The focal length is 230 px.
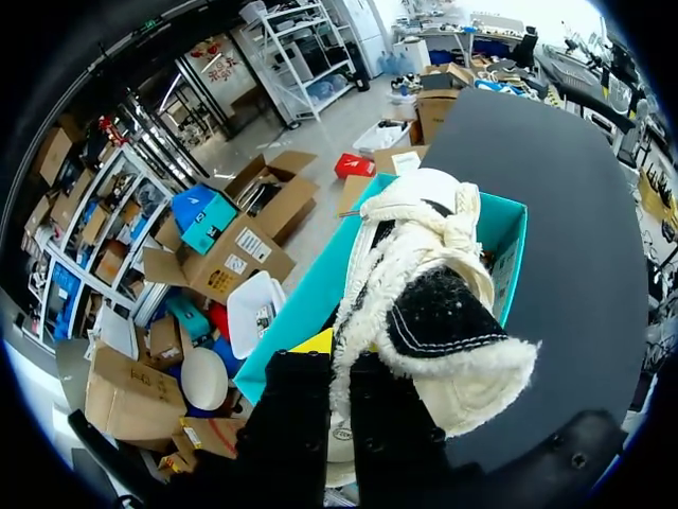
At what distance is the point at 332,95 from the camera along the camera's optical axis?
110.39 inches

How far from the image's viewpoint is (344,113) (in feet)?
8.493

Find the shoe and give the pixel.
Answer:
(424,298)

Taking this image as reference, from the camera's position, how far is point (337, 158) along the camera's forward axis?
6.639 feet

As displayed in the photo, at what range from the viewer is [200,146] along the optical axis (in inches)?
94.62

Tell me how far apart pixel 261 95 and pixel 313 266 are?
335.6cm

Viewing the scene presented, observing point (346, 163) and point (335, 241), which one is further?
point (346, 163)

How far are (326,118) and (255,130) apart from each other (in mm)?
1076

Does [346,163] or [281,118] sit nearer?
[346,163]

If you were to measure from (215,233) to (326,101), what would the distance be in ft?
9.020

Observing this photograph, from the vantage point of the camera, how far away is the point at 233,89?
85.05 inches

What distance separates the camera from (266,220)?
4.475 ft

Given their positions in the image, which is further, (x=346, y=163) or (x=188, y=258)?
(x=346, y=163)

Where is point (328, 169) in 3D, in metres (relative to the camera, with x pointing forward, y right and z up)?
(1.983, -0.113, 0.735)

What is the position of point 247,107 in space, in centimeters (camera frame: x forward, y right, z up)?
(251.4, -132.7, 199.6)

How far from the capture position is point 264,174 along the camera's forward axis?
176.3cm

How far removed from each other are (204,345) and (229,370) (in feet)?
0.727

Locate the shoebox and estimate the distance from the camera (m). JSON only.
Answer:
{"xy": [511, 227], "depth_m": 0.229}

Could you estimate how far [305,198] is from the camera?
4.608 feet
